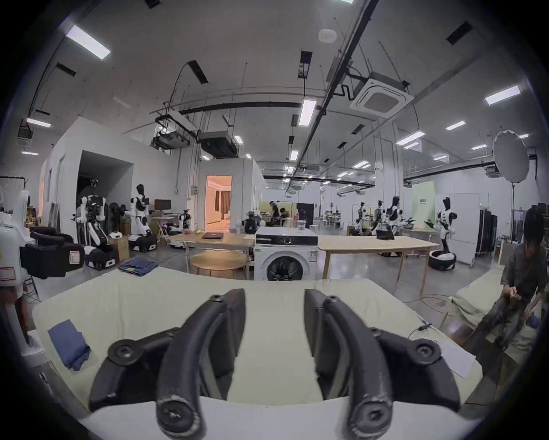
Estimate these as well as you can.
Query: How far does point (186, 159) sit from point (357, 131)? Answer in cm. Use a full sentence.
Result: The real-world distance between point (357, 131) and point (186, 159) is approximately 769.1 cm.
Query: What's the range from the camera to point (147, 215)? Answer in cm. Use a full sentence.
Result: From where the picture was taken, point (147, 215) is about 330.9 cm away.
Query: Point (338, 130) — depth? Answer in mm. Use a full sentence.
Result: Point (338, 130) has a depth from the camera of 6645 mm.
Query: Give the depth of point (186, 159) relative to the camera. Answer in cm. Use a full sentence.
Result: Seen from the camera, point (186, 159) lies at a depth of 542.0 cm.
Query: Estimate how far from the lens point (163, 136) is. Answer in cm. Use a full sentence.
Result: The camera is separated from point (163, 136) by 415.1 cm.
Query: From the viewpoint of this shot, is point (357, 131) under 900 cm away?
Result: Yes.
